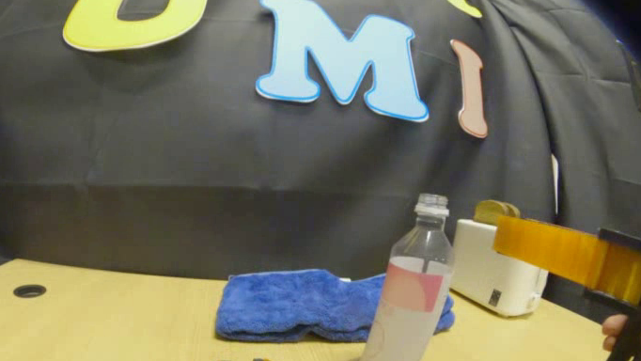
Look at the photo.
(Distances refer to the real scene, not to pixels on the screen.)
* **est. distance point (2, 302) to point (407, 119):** 832 millimeters.
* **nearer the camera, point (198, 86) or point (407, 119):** Point (198, 86).
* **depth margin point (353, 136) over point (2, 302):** 390 millimeters.
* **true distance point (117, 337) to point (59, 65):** 570 millimeters.
